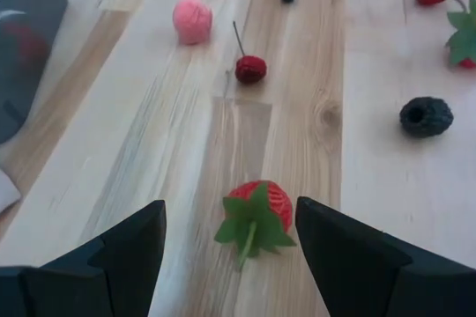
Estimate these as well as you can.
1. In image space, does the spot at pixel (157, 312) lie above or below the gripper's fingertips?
below
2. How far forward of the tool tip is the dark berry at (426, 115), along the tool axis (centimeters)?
6.1 cm
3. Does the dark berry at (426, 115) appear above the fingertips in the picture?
yes
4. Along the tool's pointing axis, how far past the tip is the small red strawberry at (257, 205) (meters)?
0.014 m
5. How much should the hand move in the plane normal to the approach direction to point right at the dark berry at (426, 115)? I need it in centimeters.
11.4 cm right, 2.5 cm up
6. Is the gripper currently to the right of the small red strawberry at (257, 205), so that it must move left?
no
